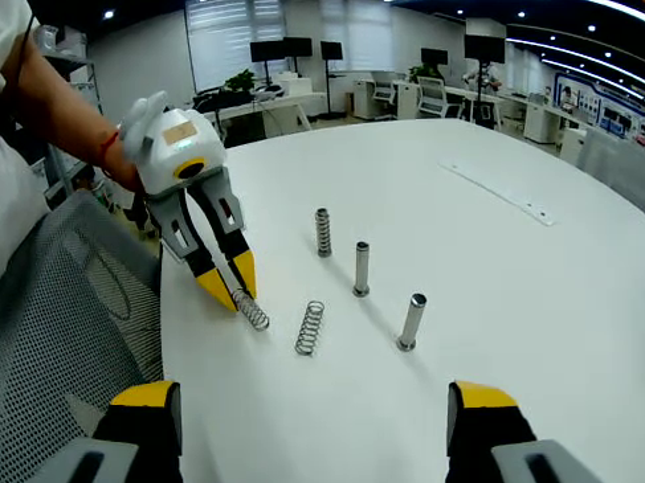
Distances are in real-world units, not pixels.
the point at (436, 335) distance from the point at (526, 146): 99 cm
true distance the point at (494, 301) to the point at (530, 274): 9 cm
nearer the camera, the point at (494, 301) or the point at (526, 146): the point at (494, 301)
